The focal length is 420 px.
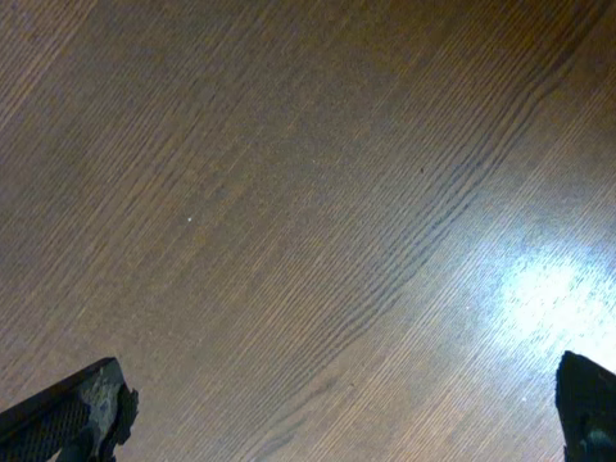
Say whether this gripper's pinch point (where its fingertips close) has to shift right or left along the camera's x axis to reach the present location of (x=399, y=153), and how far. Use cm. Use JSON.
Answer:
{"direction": "right", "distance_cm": 6.0}

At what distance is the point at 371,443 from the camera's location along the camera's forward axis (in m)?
0.304

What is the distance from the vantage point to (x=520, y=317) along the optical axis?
0.995ft

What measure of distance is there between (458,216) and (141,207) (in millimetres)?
217

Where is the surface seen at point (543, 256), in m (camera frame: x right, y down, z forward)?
(0.175, 0.019, 0.300)

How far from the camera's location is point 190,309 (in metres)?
0.285

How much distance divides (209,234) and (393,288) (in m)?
0.133

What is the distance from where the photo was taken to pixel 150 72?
0.270m

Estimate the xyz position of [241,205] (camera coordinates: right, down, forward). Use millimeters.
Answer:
(-44, -17, 282)

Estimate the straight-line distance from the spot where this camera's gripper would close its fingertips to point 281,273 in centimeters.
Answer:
19.4

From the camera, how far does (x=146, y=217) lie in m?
0.278

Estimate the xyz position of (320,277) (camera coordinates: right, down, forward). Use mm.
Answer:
(9, 32, 290)

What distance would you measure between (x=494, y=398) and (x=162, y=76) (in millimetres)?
328

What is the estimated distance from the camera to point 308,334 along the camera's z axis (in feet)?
0.961

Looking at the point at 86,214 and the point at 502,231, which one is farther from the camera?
the point at 502,231

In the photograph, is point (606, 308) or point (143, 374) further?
point (606, 308)

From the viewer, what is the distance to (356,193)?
0.939ft

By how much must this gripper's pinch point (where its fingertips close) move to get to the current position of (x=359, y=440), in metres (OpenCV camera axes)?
(0.035, 0.119, 0.208)

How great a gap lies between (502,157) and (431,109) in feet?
0.204

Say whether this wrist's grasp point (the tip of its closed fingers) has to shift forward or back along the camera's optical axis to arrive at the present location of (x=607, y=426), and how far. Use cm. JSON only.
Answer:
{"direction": "back", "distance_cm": 2.5}

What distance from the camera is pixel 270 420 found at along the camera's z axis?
0.972 feet

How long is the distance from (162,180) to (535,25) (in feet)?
0.919

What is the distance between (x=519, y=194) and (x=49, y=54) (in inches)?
12.90

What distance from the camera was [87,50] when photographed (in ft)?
0.874

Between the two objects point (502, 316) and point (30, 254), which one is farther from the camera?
point (502, 316)
